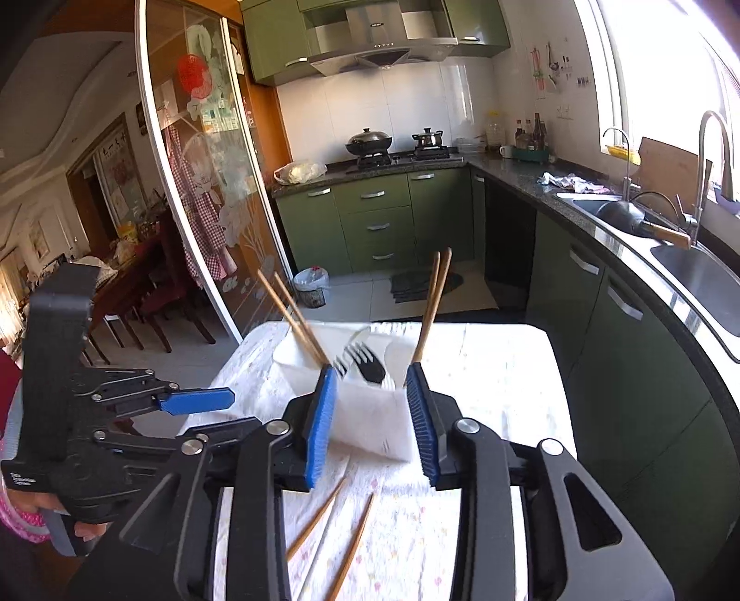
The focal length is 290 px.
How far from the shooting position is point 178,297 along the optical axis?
160.7 cm

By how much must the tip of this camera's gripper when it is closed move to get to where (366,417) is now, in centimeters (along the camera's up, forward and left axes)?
(-7.1, 13.1, 0.2)

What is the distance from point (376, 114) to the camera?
6.037 ft

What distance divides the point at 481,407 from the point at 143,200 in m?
3.52

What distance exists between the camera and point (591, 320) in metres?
0.57

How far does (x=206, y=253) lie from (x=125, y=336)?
6.942ft

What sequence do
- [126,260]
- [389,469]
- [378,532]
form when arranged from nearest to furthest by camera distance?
[378,532], [389,469], [126,260]

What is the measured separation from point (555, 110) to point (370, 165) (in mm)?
1281

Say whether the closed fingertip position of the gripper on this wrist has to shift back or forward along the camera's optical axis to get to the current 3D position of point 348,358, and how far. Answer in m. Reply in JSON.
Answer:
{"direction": "forward", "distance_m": 0.131}

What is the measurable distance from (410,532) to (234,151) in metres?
1.75

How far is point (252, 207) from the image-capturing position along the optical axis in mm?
1540

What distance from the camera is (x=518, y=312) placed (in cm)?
116.7

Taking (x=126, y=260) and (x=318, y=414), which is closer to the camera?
(x=318, y=414)

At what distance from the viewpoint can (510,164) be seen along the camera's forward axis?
1308mm

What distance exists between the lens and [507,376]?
0.38 meters

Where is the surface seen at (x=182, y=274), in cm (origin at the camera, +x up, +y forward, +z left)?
(19.7, 155.1, 119.0)

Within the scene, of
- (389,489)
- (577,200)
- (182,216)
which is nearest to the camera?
(389,489)

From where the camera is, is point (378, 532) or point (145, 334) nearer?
point (378, 532)

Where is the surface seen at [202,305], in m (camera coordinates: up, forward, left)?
(-0.003, 2.268, 1.484)

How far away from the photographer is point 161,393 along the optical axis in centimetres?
15.8

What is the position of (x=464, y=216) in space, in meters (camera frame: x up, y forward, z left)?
(0.587, 1.747, -0.640)

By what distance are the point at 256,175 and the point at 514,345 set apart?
1.72 meters

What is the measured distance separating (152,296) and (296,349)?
204.2cm

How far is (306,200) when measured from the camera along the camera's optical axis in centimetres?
174.7

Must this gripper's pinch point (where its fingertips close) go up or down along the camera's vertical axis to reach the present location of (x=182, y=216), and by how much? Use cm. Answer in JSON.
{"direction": "up", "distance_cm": 39.1}

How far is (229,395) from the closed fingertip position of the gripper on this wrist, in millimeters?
131
